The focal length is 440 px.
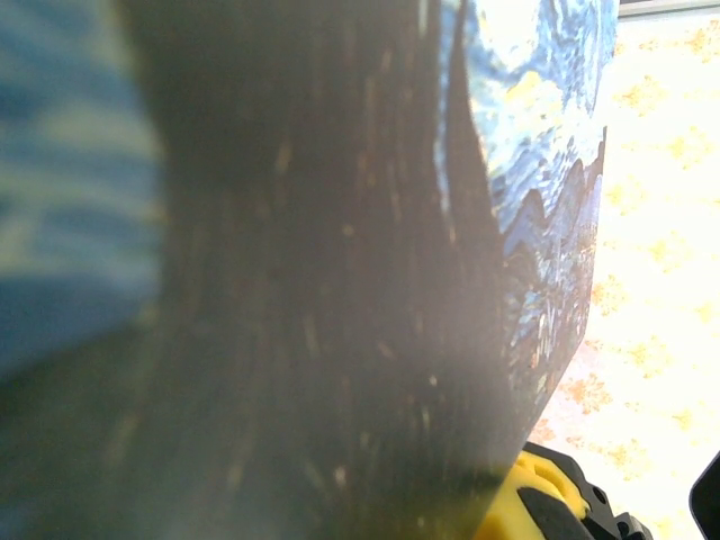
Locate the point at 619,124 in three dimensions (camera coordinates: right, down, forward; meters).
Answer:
(0.378, -0.210, 0.626)

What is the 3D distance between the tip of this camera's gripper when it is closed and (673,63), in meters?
0.740

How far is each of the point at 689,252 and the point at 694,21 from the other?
0.311 metres

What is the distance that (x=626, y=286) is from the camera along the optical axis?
60.8 cm

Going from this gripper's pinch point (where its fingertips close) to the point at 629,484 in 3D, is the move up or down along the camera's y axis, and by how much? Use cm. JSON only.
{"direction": "down", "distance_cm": 25.1}

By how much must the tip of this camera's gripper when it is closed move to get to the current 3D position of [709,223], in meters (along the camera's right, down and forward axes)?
(0.459, -0.097, 0.475)

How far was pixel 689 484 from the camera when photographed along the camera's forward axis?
0.555 metres

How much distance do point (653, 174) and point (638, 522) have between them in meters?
0.577

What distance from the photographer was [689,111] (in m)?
0.588

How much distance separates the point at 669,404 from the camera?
0.572 meters

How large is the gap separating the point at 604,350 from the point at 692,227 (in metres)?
0.196

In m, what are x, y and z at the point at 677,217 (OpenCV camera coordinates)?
(0.431, -0.071, 0.585)

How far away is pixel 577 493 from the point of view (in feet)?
0.485

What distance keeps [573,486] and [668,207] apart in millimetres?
585

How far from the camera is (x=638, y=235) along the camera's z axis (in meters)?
0.605

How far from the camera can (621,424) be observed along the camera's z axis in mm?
596

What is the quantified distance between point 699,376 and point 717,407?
0.041 meters

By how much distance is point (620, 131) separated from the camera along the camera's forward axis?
626mm

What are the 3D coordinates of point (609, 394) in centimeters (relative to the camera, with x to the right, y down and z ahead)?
(35.1, 17.0, 60.5)

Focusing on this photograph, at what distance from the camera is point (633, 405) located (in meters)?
0.591

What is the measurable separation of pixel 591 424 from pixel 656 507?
0.120 meters
